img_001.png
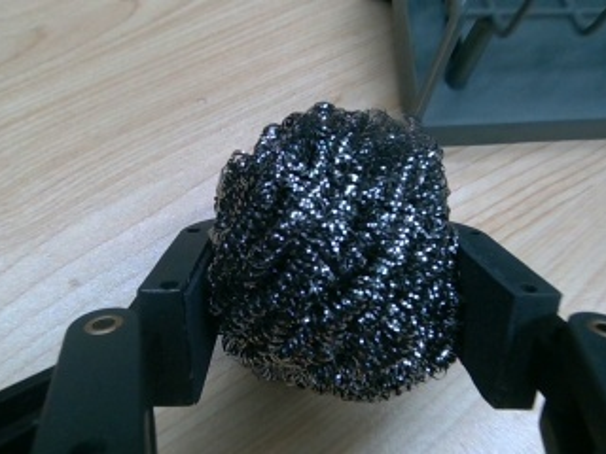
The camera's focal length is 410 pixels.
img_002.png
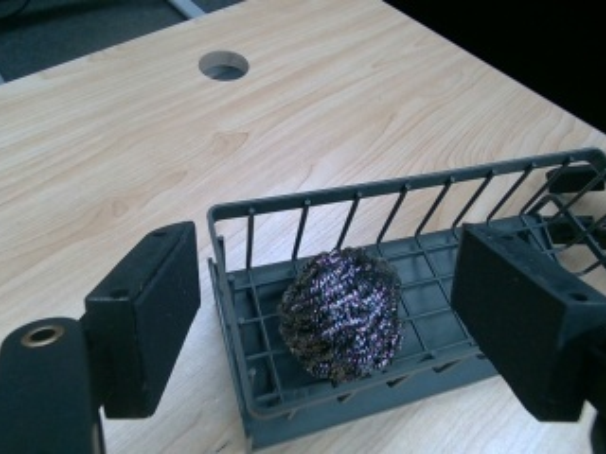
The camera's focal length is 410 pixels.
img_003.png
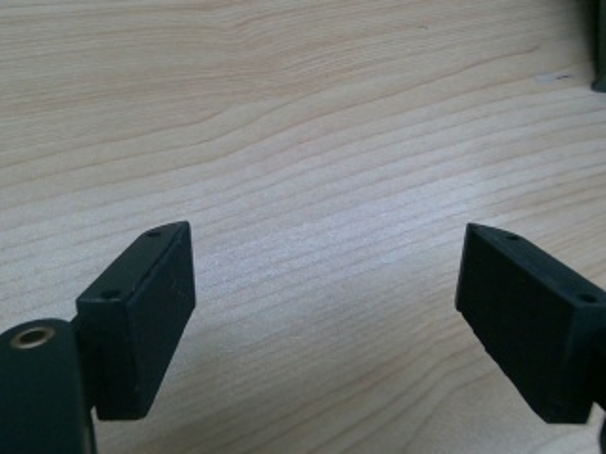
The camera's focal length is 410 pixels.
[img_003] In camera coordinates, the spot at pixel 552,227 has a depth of 15.1 centimetres.
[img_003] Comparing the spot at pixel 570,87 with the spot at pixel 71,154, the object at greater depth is the spot at pixel 570,87.
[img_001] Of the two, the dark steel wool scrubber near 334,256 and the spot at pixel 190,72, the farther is the spot at pixel 190,72.
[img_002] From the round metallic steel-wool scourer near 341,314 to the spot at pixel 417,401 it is 11.7 centimetres.
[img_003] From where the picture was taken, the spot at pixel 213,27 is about 18.1 centimetres away.
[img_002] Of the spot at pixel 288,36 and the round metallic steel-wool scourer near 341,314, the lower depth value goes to the round metallic steel-wool scourer near 341,314.
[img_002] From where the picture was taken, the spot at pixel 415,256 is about 26.6 centimetres away.
